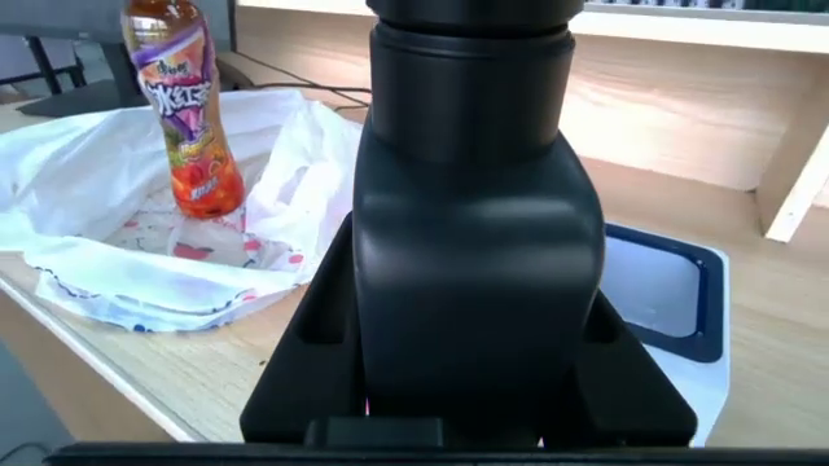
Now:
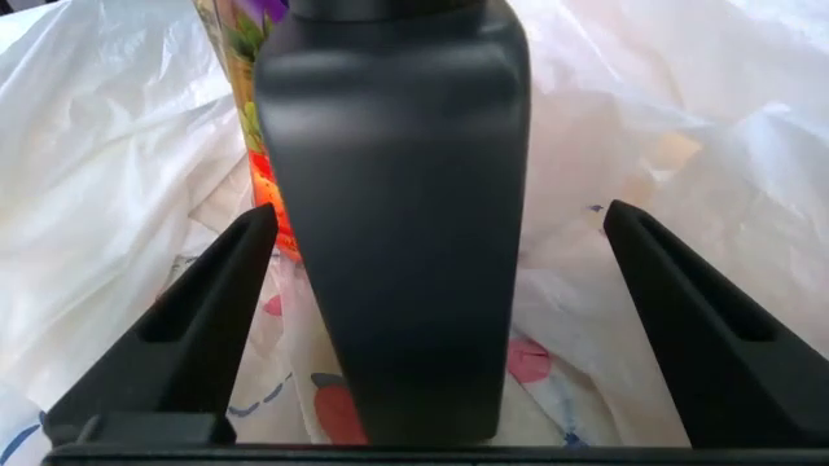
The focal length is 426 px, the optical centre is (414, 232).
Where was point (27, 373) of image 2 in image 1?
[76, 235]
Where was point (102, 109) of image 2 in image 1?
[117, 147]
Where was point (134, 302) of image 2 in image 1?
[117, 221]
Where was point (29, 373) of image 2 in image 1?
[77, 235]
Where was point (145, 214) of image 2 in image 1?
[127, 192]
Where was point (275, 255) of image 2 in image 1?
[179, 212]
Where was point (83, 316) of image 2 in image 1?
[97, 223]
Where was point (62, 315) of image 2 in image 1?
[89, 221]
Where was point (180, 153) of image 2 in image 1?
[148, 169]
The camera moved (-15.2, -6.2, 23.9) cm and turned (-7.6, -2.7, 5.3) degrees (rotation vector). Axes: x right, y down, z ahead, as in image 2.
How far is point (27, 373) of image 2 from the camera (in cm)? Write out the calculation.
Match in image 1: (76, 235)
Lens distortion: small
Without the rotation = (76, 235) rotated by (7.6, 2.7, -5.3) degrees = (106, 209)
Parallax in y = 209 - 373 = -164 px
Pixels from centre = 209 - 232 = -23 px
Depth = (focal length · move down - pixels from centre · move ahead) / parallax = (426 · (-6.2) - (-23) · 23.9) / (-164) = (-2641.2 - (-549.7)) / (-164) = -2091.5 / (-164) = 12.8 cm
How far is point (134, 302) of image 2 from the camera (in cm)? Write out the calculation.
Match in image 1: (117, 221)
Lens distortion: small
Without the rotation = (117, 221) rotated by (7.6, 2.7, -5.3) degrees = (141, 191)
Parallax in y = 191 - 302 = -111 px
Pixels from centre = 191 - 232 = -41 px
Depth = (focal length · move down - pixels from centre · move ahead) / parallax = (426 · (-6.2) - (-41) · 23.9) / (-111) = (-2641.2 - (-979.9)) / (-111) = -1661.3 / (-111) = 15.0 cm
